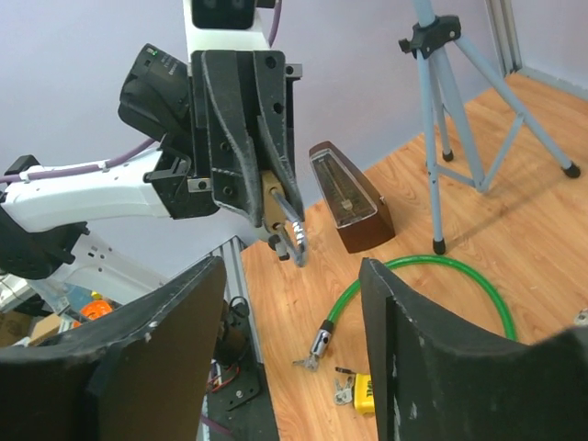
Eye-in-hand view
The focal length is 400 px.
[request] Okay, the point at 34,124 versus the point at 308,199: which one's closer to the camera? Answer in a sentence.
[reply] The point at 34,124 is in front.
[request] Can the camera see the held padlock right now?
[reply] Yes
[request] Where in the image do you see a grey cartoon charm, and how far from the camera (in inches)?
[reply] I don't see the grey cartoon charm anywhere in the frame.
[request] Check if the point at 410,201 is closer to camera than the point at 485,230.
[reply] No
